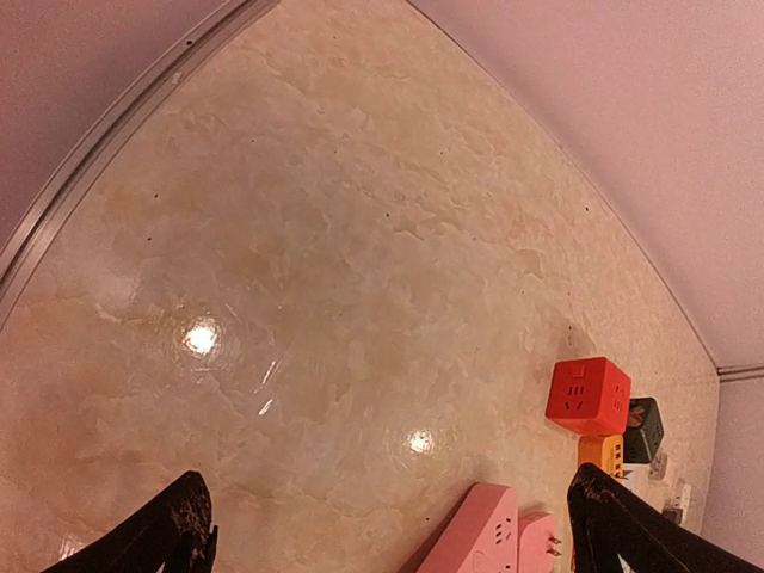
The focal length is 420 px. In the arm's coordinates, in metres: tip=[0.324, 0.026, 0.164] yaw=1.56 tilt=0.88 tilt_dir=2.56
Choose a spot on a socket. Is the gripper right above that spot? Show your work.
Socket: pixel (478, 531)
Where the gripper would land: (237, 437)
Error right in the image ≈ 0.154 m
Error up in the image ≈ -0.077 m
Image right, in the arm's axes = (cos(yaw), sin(yaw)) = (cos(1.56), sin(1.56)) = (0.011, 1.000)
Image up, in the arm's axes = (-sin(yaw), cos(yaw)) = (-1.000, 0.011)
Move = error right · image right + error up · image up = 0.154 · (0.011, 1.000) + (-0.077) · (-1.000, 0.011) = (0.079, 0.153) m
New position = tip + move = (0.324, 0.026) + (0.079, 0.153) = (0.403, 0.179) m
Length of the move = √(0.079² + 0.153²) = 0.172 m
Lined up (within 0.02 m)? 0.172 ≥ 0.02, so no
